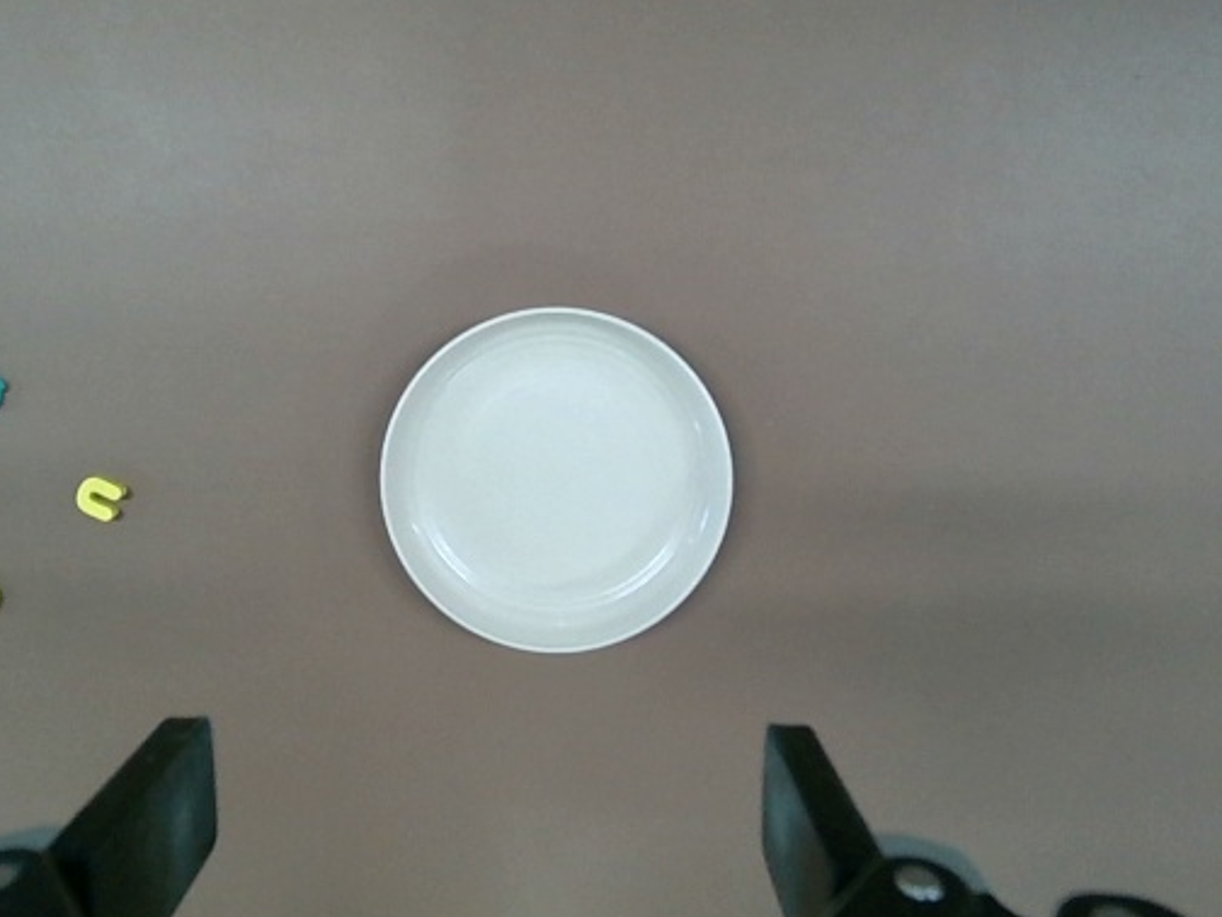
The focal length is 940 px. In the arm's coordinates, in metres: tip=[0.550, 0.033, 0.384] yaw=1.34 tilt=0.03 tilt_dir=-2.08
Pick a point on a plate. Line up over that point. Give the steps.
Plate: pixel (556, 459)
Spot straight below the gripper: (552, 436)
Error right in the picture ≈ 0.001 m
Error up in the picture ≈ -0.014 m
Picture right, in the arm's axes = (cos(yaw), sin(yaw)) = (cos(1.34), sin(1.34)) = (0.229, 0.973)
Picture up, in the arm's axes = (-sin(yaw), cos(yaw)) = (-0.973, 0.229)
Move = error right · picture right + error up · picture up = 0.001 · (0.229, 0.973) + (-0.014) · (-0.973, 0.229) = (0.014, -0.002) m
Goal = tip + move = (0.550, 0.033) + (0.014, -0.002) = (0.564, 0.031) m
Length of the move = √(0.014² + (-0.002)²) = 0.014 m
Lined up to begin with (within 0.02 m)? 0.014 < 0.02, so yes
